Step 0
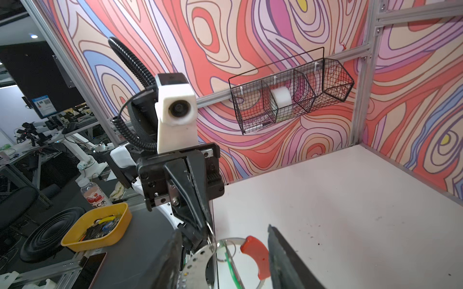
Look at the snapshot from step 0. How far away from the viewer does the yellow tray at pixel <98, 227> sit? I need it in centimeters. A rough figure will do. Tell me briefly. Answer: Estimated at 70 cm.
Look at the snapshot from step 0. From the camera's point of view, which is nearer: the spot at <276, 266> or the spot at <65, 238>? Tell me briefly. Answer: Looks like the spot at <276, 266>.
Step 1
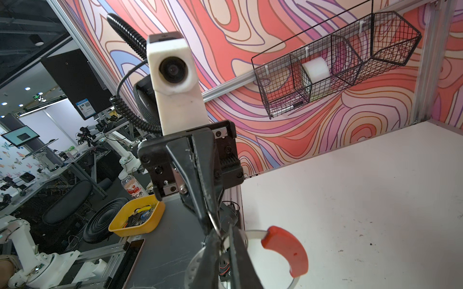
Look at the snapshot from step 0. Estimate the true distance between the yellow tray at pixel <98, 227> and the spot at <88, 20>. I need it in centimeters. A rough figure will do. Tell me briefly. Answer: Around 74 cm, point to point.
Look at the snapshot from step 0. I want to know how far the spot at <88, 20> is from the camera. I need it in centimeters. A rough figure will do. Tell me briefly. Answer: The camera is 50 cm from the spot at <88, 20>.
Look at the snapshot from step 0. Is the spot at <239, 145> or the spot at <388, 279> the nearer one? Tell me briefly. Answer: Closer: the spot at <388, 279>
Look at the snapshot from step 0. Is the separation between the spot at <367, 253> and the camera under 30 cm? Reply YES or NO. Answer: NO.
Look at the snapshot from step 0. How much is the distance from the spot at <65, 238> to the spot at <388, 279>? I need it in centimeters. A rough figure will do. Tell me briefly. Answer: Roughly 105 cm.
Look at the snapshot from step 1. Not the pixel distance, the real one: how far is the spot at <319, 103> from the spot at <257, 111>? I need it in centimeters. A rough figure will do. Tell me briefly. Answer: ~24 cm
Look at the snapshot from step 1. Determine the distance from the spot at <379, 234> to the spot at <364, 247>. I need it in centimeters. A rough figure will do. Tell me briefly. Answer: The distance is about 5 cm.
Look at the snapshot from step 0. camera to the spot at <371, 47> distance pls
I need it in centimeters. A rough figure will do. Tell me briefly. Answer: Maybe 60 cm.
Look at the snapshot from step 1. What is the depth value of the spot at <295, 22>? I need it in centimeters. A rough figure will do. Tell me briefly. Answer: Depth: 50 cm.
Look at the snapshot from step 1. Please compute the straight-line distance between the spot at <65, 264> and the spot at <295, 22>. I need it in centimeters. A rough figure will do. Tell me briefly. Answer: Somewhere around 124 cm.
